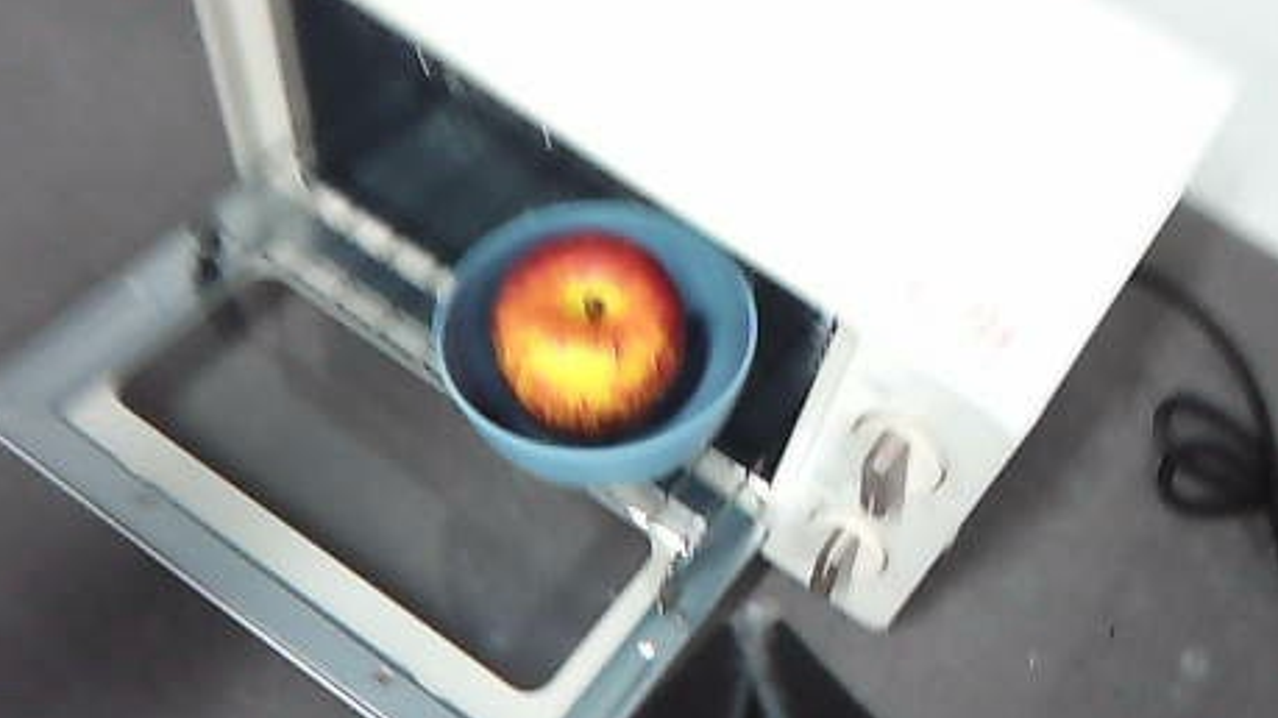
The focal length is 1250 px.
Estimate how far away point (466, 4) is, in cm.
44.3
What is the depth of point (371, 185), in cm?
56.0
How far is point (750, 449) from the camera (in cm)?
54.3
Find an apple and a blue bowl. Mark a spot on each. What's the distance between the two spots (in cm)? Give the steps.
Apple: pixel (588, 315), depth ≈ 45.9 cm
Blue bowl: pixel (714, 288), depth ≈ 48.8 cm
Offset across the image ≈ 4.7 cm
Depth offset = 48.8 - 45.9 = 2.9 cm
Distance = √(offset across the image² + depth offset²) = √(4.7² + 2.9²) = 5.5 cm
